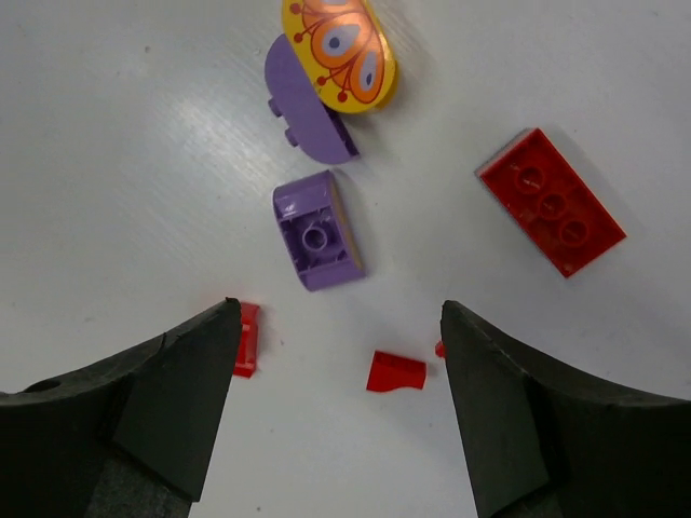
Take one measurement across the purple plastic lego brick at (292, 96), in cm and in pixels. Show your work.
Real size: about 5.7 cm
Opposite edges: (267, 58), (336, 163)
Apparent size = sqrt((336 - 267)^2 + (163 - 58)^2) = 126 px
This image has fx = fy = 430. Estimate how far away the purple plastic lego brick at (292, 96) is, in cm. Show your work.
Depth = focal length * real size / apparent size = 430 * 5.7 / 126 = 19.5 cm
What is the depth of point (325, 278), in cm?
22.9
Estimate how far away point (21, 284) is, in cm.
28.7
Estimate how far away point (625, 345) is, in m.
0.232
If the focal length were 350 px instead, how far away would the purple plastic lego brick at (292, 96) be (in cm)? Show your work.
Depth = focal length * real size / apparent size = 350 * 5.7 / 126 = 15.8 cm
